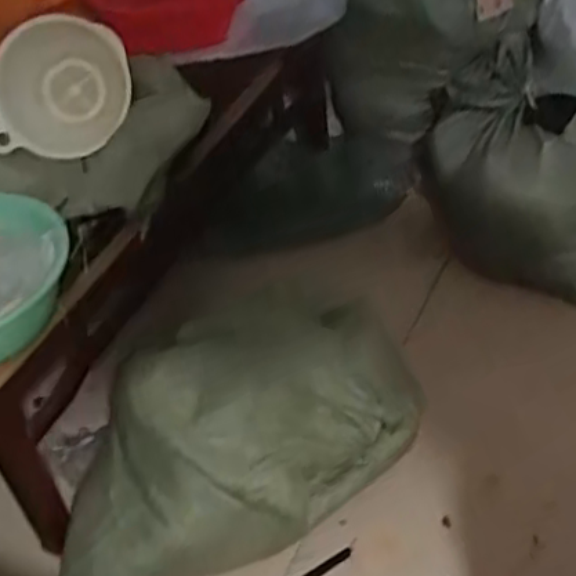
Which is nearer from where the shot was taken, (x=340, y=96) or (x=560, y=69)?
(x=560, y=69)

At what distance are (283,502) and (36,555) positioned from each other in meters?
0.529

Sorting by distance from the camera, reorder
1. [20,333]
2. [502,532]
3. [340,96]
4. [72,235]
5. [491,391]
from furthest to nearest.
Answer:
[340,96]
[491,391]
[502,532]
[72,235]
[20,333]

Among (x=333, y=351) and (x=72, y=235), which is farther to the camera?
(x=333, y=351)

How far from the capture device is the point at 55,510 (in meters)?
1.615

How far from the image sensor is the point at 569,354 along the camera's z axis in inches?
65.87

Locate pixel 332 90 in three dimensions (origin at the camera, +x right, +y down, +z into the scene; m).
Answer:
(0.104, -0.461, 1.982)

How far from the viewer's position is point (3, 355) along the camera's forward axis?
3.761 feet

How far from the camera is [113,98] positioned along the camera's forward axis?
1.599 m

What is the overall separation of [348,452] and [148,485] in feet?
1.047

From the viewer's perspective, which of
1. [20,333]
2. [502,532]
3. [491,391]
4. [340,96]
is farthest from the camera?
[340,96]

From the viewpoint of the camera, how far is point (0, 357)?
44.96 inches

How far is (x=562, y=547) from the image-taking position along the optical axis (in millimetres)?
1443

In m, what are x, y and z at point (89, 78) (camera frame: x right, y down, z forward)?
(-0.353, -0.374, 1.535)

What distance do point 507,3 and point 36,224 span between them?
118.8cm

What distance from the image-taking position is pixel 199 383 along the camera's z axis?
1.385 meters

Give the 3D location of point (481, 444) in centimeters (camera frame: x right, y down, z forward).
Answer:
(36.5, 29.5, 158.2)

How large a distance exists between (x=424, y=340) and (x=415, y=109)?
2.305 feet

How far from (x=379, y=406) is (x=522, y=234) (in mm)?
564

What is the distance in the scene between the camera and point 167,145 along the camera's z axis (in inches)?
65.84

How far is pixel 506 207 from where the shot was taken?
172.2cm

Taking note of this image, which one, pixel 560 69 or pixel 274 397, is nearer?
pixel 274 397

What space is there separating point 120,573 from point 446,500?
579 mm
